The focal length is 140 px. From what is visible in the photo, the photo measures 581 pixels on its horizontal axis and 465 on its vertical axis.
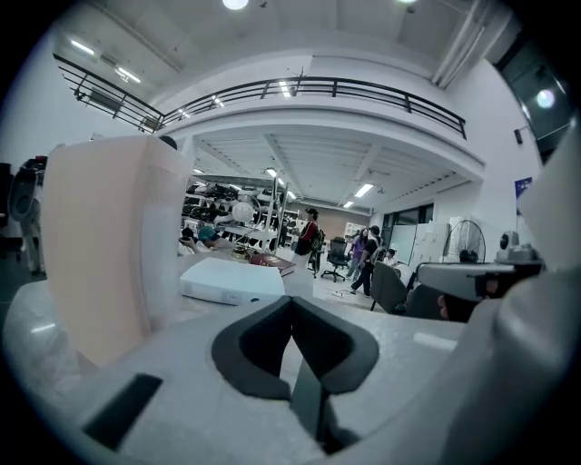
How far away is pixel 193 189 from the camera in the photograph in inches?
89.22

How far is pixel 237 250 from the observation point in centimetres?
85.9

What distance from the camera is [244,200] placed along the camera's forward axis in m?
2.00

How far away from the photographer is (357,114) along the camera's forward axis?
141.3 cm

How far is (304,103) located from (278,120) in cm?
44.8

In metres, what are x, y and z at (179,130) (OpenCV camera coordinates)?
(-2.557, -2.259, 2.218)

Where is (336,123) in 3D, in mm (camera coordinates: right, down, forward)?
(613, -1411, 1518)

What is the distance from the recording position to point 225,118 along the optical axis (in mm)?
1912

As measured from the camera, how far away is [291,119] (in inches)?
65.52

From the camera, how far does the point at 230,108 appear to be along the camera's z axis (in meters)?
1.80

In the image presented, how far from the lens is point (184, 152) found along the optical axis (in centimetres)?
219.5

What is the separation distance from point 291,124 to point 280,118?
227mm

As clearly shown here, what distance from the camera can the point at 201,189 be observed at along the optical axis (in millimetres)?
2217

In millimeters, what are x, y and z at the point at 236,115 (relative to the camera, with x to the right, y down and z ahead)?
(-920, -1923, 1858)
